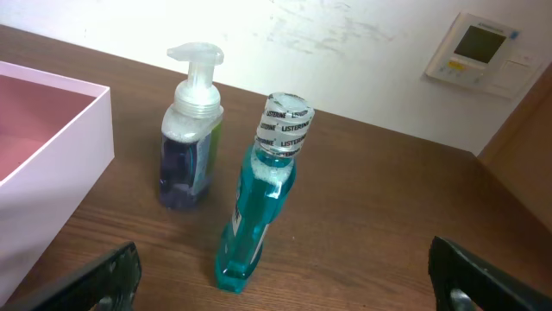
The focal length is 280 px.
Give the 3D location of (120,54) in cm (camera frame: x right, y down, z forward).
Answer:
(-31.4, -20.3, 56.8)

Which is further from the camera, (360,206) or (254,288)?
(360,206)

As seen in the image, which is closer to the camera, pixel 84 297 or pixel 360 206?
pixel 84 297

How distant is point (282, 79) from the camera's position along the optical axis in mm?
597

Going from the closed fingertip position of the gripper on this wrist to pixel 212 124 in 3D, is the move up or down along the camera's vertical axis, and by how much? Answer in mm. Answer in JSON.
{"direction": "up", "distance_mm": 63}

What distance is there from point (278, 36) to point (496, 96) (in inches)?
19.74

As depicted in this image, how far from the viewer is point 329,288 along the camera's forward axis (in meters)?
0.28

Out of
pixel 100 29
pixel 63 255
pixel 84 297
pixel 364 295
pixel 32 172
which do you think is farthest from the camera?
pixel 100 29

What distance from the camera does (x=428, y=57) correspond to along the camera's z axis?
0.57m

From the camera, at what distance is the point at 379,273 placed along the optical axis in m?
0.31

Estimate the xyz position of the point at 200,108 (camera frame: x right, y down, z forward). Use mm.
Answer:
(-67, -42, 258)

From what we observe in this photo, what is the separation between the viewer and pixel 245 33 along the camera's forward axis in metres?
0.54

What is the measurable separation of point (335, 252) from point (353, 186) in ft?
0.47

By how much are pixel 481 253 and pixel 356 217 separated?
0.19m

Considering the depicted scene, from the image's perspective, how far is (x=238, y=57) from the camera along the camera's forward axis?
57.1 cm

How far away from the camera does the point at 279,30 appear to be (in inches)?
21.33

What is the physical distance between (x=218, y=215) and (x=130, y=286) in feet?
0.75

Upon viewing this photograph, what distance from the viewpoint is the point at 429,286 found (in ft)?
1.04

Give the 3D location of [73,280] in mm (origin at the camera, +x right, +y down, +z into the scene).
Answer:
(-49, 31, 67)

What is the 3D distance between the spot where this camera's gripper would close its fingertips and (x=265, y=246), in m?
0.21

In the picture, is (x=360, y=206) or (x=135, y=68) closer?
(x=360, y=206)

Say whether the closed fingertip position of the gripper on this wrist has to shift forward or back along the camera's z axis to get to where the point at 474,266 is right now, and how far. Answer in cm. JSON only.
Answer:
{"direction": "back", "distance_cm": 2.3}

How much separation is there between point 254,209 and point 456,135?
26.26 inches

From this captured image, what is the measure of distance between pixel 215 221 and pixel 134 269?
0.22 m

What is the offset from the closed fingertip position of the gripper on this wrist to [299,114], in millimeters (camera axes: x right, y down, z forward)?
(16, -59, 76)

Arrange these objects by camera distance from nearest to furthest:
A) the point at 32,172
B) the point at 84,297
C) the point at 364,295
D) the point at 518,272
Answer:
the point at 84,297 < the point at 32,172 < the point at 364,295 < the point at 518,272

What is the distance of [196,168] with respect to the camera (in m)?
0.28
